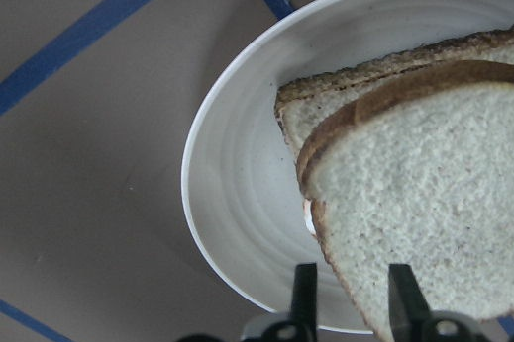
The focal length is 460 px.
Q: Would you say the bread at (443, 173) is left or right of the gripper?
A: right
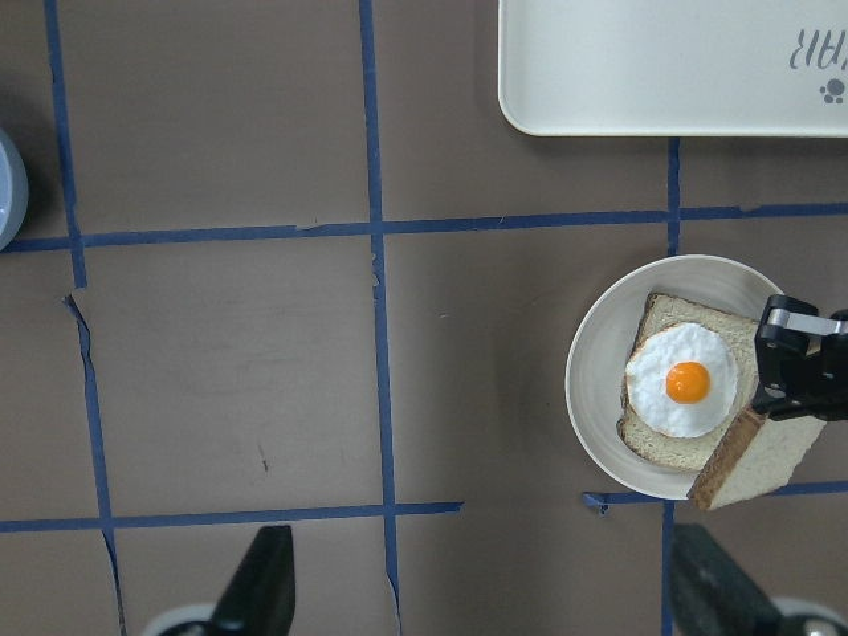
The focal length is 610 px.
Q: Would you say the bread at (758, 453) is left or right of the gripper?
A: right
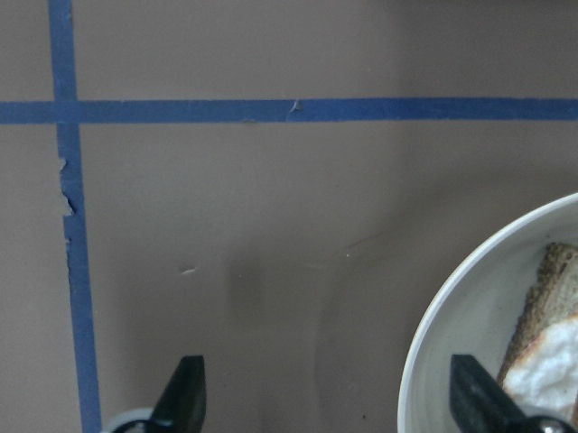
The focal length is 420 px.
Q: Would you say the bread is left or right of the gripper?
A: right
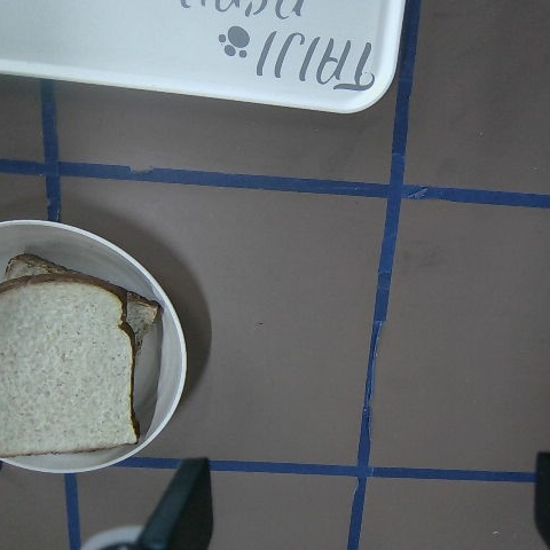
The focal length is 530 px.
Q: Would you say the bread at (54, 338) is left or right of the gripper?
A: left
